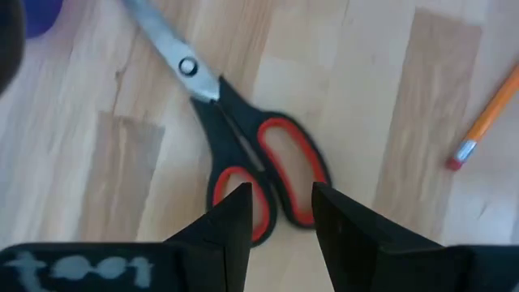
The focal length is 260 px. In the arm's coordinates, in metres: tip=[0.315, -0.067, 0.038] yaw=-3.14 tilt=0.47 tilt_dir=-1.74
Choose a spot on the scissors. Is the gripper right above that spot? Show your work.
Scissors: pixel (259, 175)
Where the gripper would land: (273, 190)
Gap right in the image: about -0.007 m
Gap up in the image: about 0.009 m
Image right, in the arm's axes = (cos(yaw), sin(yaw)) = (cos(-3.14), sin(-3.14)) = (-1.000, -0.002)
Image up, in the arm's axes = (-sin(yaw), cos(yaw)) = (0.002, -1.000)
Move = gap right * image right + gap up * image up = -0.007 * (-1.000, -0.002) + 0.009 * (0.002, -1.000) = (0.007, -0.009) m
New position = tip + move = (0.315, -0.067) + (0.007, -0.009) = (0.322, -0.076) m
Distance to move = sqrt(0.007^2 + (-0.009)^2) = 0.011 m
Lined up (within 0.02 m)? 0.011 < 0.02, so yes
